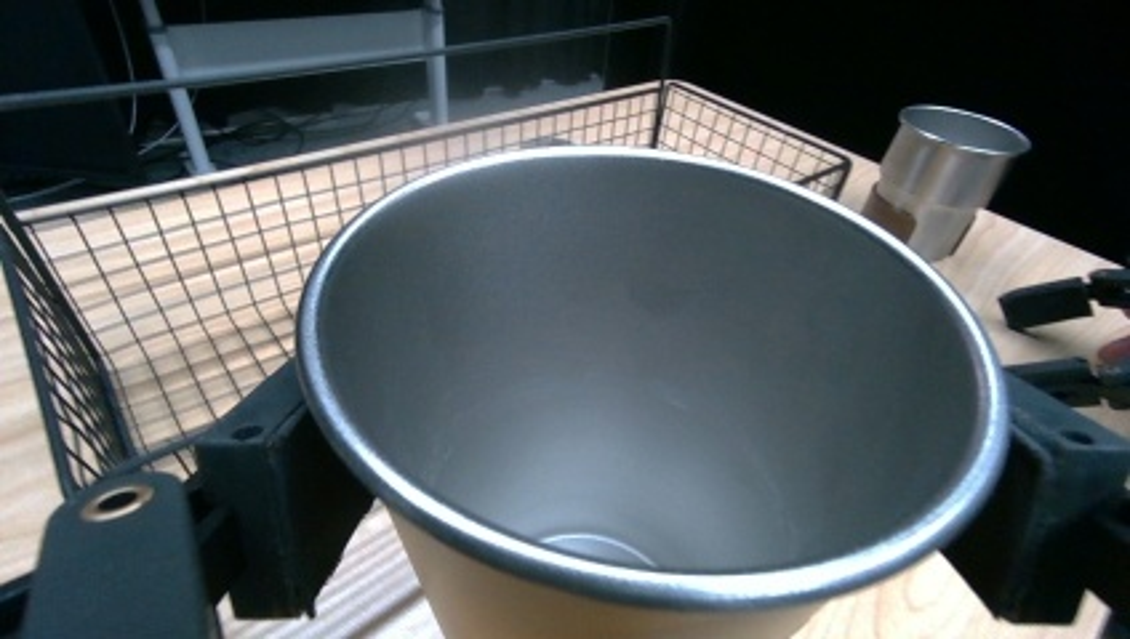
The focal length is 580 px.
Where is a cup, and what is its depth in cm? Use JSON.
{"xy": [640, 400], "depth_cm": 12.1}
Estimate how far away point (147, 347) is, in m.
0.274
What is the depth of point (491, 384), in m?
0.109
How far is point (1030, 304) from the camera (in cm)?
33.7
